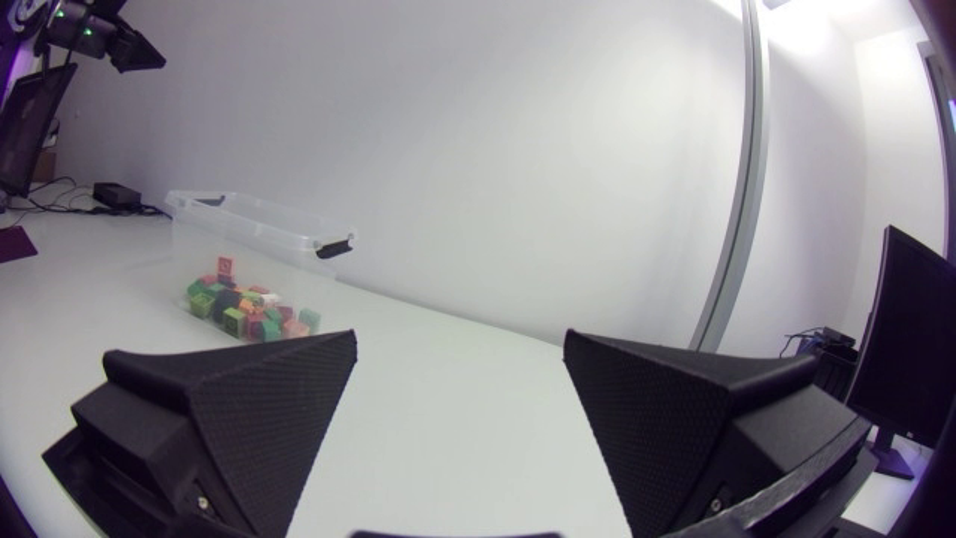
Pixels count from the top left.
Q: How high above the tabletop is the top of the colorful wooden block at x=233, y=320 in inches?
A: 1.6 in.
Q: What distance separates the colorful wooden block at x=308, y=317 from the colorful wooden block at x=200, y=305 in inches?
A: 7.0 in.
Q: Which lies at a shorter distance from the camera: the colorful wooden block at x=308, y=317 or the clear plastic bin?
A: The clear plastic bin.
